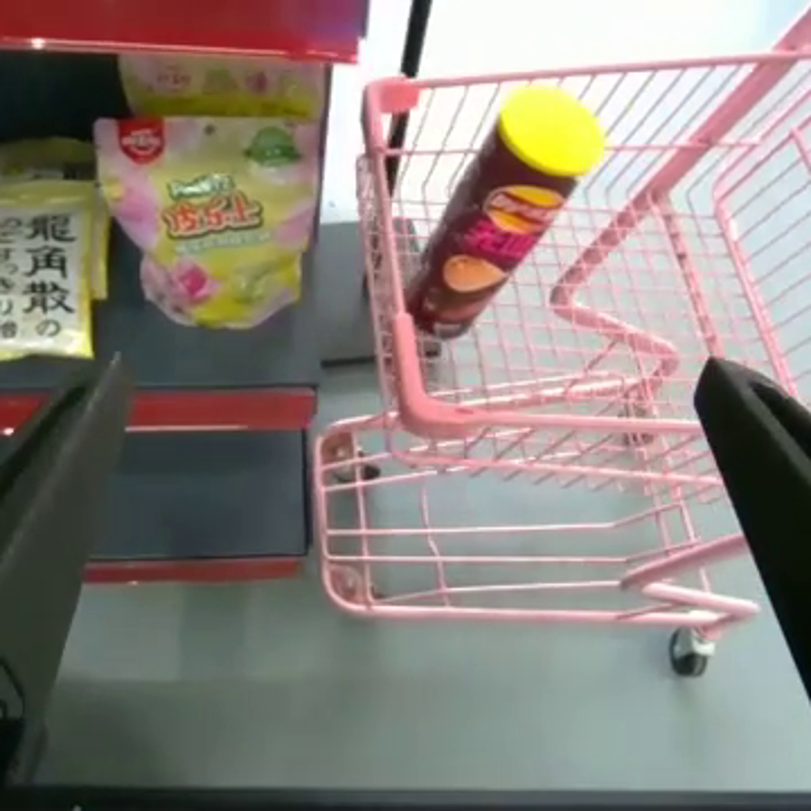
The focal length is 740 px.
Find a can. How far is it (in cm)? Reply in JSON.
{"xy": [544, 145], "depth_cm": 44.4}
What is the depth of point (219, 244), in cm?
62.2
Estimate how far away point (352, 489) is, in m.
1.16
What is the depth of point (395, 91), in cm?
57.6
